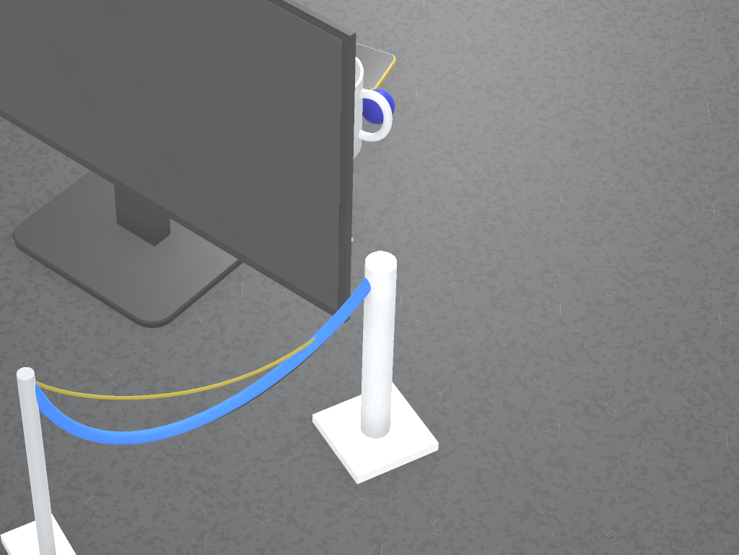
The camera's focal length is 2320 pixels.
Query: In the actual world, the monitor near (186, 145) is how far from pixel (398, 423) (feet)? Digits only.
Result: 1.1
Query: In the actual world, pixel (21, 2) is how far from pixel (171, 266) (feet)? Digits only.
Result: 1.0
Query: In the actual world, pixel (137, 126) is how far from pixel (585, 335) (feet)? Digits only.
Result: 1.7
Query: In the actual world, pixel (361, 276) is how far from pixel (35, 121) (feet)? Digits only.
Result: 1.3
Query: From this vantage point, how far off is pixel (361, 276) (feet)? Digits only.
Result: 8.1
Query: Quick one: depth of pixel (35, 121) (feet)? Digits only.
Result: 8.1
